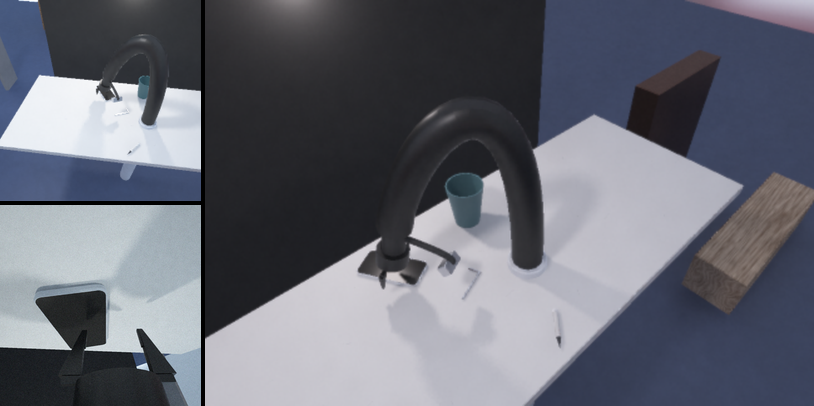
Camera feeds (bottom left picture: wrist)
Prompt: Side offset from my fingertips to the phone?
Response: 1.6 inches to the left

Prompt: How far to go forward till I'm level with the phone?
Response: 0.3 inches

